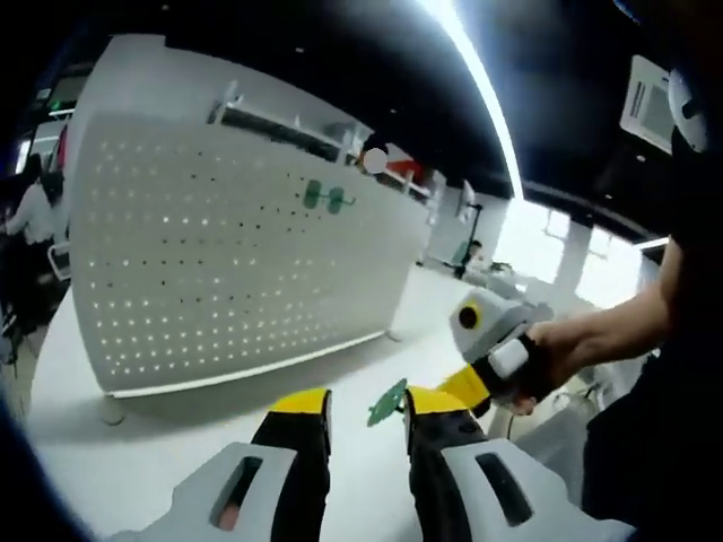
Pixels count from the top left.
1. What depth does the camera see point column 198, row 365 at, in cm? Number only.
28.2
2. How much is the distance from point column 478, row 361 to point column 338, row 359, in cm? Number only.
39.9
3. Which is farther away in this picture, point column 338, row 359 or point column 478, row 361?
point column 338, row 359
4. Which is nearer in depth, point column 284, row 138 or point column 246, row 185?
point column 246, row 185
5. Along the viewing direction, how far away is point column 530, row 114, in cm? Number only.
188.0
